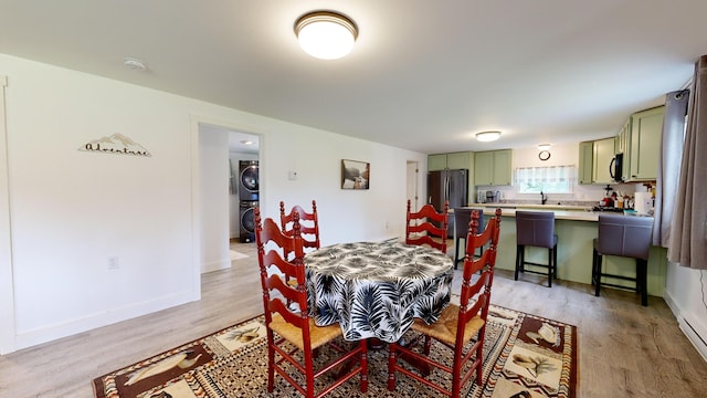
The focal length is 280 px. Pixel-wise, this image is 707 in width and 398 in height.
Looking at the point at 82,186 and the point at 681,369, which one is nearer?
the point at 681,369

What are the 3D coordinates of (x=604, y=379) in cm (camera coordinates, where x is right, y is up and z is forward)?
(163, -117, 179)

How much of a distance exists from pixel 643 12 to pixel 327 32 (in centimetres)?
173

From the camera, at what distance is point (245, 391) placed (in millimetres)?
1676

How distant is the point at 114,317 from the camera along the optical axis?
253cm

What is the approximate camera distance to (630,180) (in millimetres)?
3518

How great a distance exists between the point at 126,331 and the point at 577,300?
177 inches

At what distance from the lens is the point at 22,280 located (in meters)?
2.14

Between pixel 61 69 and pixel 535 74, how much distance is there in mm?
3903

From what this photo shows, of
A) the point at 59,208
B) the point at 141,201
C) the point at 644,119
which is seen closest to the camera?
the point at 59,208

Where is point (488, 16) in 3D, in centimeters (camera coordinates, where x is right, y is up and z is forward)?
(75, 102, 153)

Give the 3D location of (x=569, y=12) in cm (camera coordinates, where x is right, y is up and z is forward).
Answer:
(117, 101, 150)

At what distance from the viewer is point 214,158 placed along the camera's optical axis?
4.28 metres

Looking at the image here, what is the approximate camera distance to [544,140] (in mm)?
5309

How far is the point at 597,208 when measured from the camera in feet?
16.3

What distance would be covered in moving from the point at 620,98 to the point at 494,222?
265cm

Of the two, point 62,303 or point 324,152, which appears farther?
point 324,152

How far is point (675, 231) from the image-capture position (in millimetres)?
2186

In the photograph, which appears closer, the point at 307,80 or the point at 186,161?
the point at 307,80

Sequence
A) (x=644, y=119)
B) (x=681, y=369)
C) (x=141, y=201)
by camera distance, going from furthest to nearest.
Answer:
(x=644, y=119) → (x=141, y=201) → (x=681, y=369)

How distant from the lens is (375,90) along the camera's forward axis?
106 inches

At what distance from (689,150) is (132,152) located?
183 inches

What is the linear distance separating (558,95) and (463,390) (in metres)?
2.86
